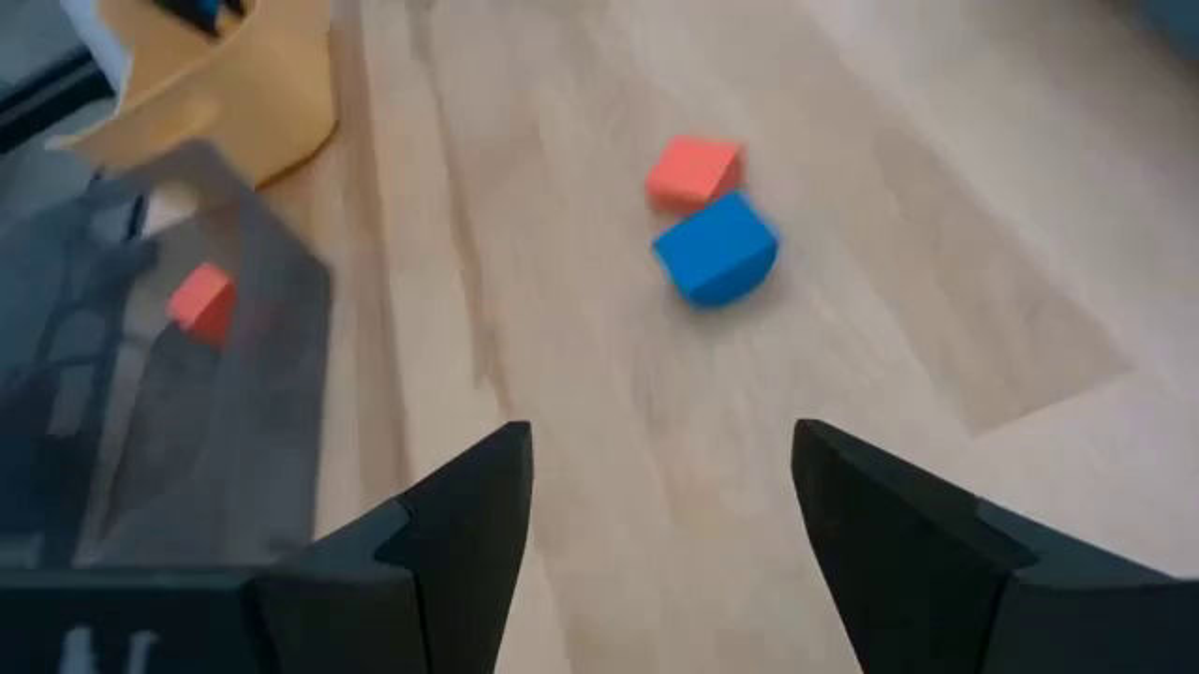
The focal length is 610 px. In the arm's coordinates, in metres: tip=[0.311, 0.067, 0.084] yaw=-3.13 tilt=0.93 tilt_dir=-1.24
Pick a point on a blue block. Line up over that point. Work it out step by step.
Blue block: at (714, 251)
Spot straight below the gripper: (756, 541)
Error right in the picture ≈ 0.000 m
Error up in the picture ≈ 0.096 m
Picture right, in the arm's axes = (cos(yaw), sin(yaw)) = (cos(-3.13), sin(-3.13)) = (-1.000, -0.012)
Picture up, in the arm's axes = (-sin(yaw), cos(yaw)) = (0.012, -1.000)
Move = error right × picture right + error up × picture up = 0.000 × (-1.000, -0.012) + 0.096 × (0.012, -1.000) = (0.001, -0.096) m
New position = tip + move = (0.311, 0.067) + (0.001, -0.096) = (0.312, -0.029) m
Length of the move = √(0.001² + (-0.096)²) = 0.096 m
Already lined up (within 0.02 m)? 0.096 ≥ 0.02, so no
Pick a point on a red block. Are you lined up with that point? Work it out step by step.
Red block: at (694, 173)
Spot straight below the gripper: (756, 541)
Error right in the picture ≈ -0.005 m
Error up in the picture ≈ 0.141 m
Picture right, in the arm's axes = (cos(yaw), sin(yaw)) = (cos(-3.13), sin(-3.13)) = (-1.000, -0.012)
Picture up, in the arm's axes = (-sin(yaw), cos(yaw)) = (0.012, -1.000)
Move = error right × picture right + error up × picture up = -0.005 × (-1.000, -0.012) + 0.141 × (0.012, -1.000) = (0.007, -0.141) m
New position = tip + move = (0.311, 0.067) + (0.007, -0.141) = (0.318, -0.074) m
Length of the move = √(0.007² + (-0.141)²) = 0.141 m
Lined up (within 0.02 m)? 0.141 ≥ 0.02, so no
